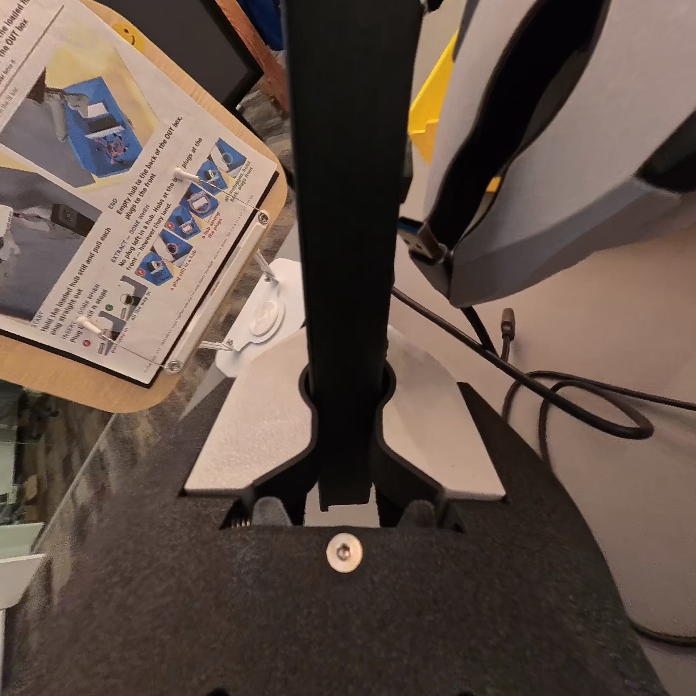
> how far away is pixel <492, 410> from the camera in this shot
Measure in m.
0.083 meters.
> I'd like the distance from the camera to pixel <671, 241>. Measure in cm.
23.4 centimeters.
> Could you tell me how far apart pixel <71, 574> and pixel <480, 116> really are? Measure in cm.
304.8 centimeters.
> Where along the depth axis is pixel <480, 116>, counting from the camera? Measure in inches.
3.0 inches.
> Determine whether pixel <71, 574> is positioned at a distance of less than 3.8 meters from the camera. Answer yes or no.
Yes.
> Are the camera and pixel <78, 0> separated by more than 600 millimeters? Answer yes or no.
No.
